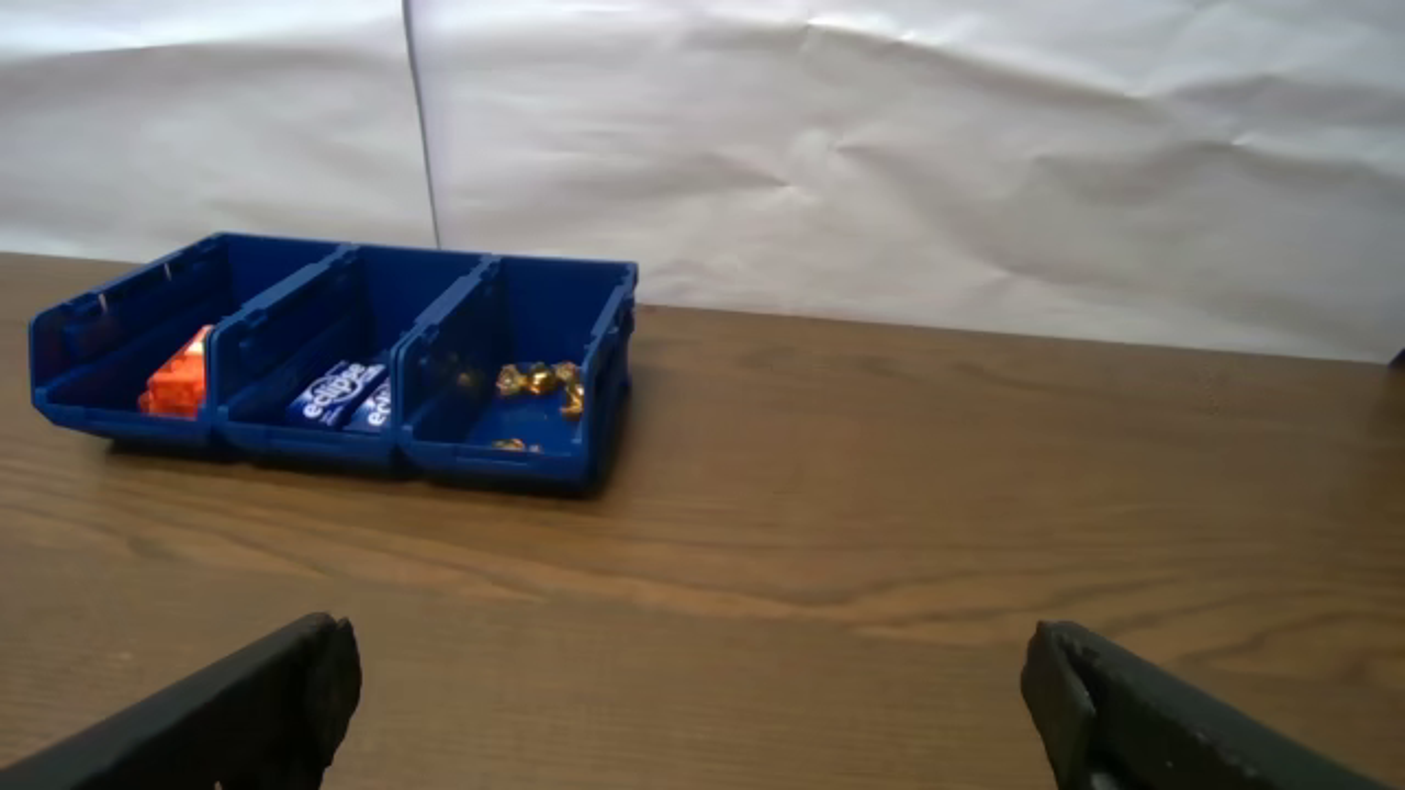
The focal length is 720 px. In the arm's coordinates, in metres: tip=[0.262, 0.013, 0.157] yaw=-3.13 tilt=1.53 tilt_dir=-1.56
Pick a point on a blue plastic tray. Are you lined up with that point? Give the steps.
Blue plastic tray: pixel (310, 306)
Going straight down, the gripper lands: below the picture
Gap right in the picture ≈ -0.237 m
Gap up in the picture ≈ 0.328 m
Picture right, in the arm's axes = (cos(yaw), sin(yaw)) = (cos(-3.13), sin(-3.13)) = (-1.000, -0.012)
Picture up, in the arm's axes = (-sin(yaw), cos(yaw)) = (0.012, -1.000)
Move = gap right × picture right + gap up × picture up = -0.237 × (-1.000, -0.012) + 0.328 × (0.012, -1.000) = (0.241, -0.325) m
New position = tip + move = (0.262, 0.013) + (0.241, -0.325) = (0.503, -0.312) m
Length of the move = √(0.241² + (-0.325)²) = 0.405 m
Lined up (within 0.02 m)? 0.405 ≥ 0.02, so no
